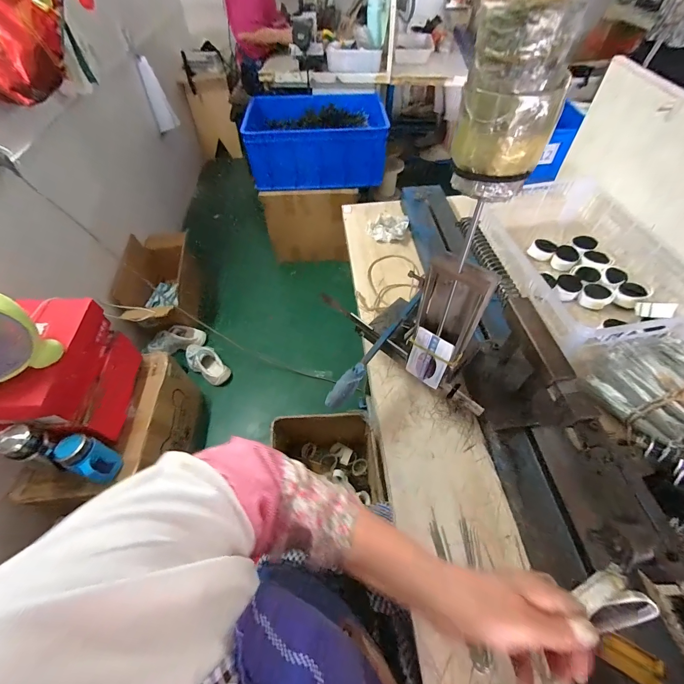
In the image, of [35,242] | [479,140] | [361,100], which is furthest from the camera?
[361,100]

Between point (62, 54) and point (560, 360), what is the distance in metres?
1.328

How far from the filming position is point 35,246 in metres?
0.927

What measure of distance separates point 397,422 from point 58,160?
1493 millimetres

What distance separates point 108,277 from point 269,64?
45.51 inches

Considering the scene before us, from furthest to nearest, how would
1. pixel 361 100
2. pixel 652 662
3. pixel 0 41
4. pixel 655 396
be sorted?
pixel 361 100, pixel 0 41, pixel 655 396, pixel 652 662

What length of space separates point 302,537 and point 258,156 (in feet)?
4.901

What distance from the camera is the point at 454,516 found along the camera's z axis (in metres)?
0.439

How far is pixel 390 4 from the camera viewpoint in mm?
1231

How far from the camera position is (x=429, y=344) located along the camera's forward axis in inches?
16.96

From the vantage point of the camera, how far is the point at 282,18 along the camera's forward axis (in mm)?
1482

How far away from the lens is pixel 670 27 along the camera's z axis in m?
1.608

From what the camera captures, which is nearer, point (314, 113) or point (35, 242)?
point (35, 242)

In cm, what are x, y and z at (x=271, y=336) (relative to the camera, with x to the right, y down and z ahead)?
(-30.7, -2.5, 139.9)

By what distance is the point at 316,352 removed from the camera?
1.334 meters

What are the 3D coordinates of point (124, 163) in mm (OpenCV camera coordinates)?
(-1020, -835, 1499)

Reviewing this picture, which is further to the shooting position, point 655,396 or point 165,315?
point 165,315

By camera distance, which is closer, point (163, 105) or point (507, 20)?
point (507, 20)

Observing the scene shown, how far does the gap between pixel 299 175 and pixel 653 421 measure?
1442 millimetres

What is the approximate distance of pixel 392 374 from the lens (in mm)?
573

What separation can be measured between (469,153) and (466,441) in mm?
410

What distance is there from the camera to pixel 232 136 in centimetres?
225.5

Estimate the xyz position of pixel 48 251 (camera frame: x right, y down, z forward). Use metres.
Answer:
(-0.890, -0.274, 0.970)
